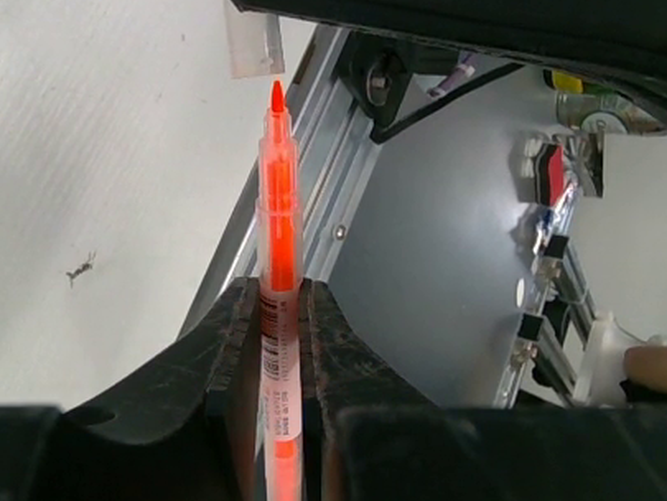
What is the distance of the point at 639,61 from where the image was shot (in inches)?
3.80

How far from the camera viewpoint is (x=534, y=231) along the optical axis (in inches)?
31.19

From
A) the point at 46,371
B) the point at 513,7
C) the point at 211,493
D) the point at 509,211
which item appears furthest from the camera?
the point at 509,211

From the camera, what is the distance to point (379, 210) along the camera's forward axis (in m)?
0.470

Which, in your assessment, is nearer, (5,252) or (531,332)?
(5,252)

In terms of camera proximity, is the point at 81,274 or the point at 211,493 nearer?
the point at 211,493

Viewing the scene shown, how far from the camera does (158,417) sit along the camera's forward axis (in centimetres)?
7.1

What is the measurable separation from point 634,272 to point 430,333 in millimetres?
1999

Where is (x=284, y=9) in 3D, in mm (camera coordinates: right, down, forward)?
(-8, -40, 104)

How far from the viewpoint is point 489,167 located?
638 millimetres

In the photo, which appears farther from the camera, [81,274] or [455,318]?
[455,318]

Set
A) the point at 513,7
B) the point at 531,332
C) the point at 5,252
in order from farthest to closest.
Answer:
1. the point at 531,332
2. the point at 5,252
3. the point at 513,7

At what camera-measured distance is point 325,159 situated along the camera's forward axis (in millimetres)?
402

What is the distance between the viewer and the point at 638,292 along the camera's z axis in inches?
90.78

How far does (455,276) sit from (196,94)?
370 mm

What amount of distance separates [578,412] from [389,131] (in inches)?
16.07

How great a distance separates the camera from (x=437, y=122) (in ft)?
1.722

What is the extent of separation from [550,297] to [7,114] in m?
0.798

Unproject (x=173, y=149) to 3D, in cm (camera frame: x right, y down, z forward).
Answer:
(-7.6, -4.8, 29.9)

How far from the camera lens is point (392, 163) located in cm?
47.4

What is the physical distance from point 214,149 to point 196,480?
279 millimetres

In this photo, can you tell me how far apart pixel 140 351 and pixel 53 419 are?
28.6cm

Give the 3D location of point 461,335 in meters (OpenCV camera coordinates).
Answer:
(0.128, 0.084, 0.656)
